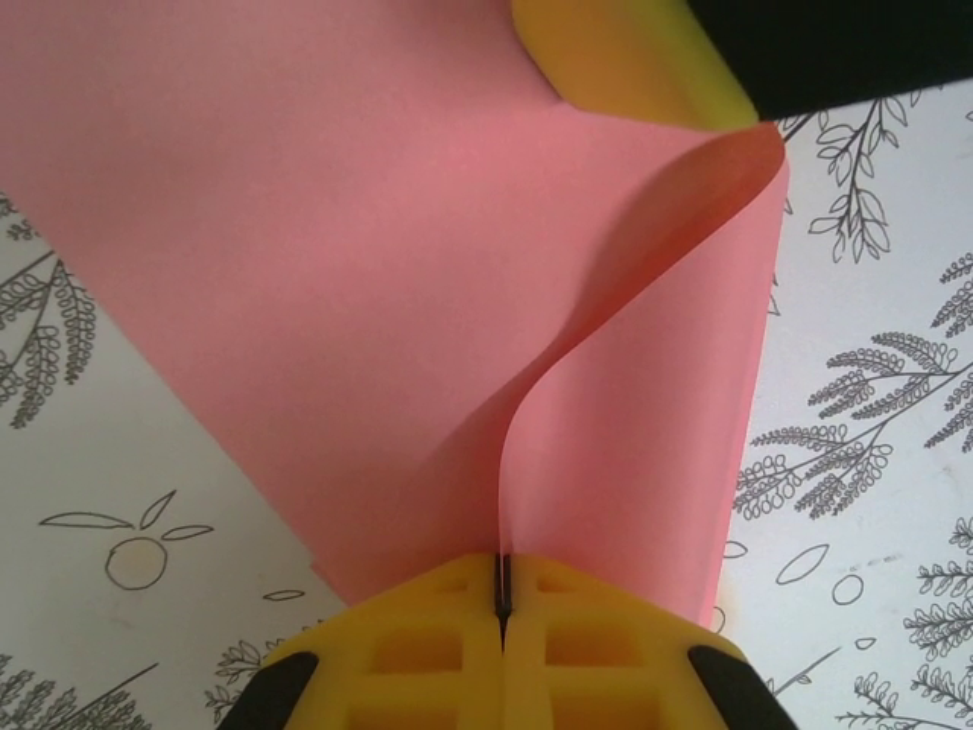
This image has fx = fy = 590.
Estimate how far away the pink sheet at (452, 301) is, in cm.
8.8
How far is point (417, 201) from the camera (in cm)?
8.6
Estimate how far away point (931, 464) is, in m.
0.11
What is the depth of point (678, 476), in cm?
9.7
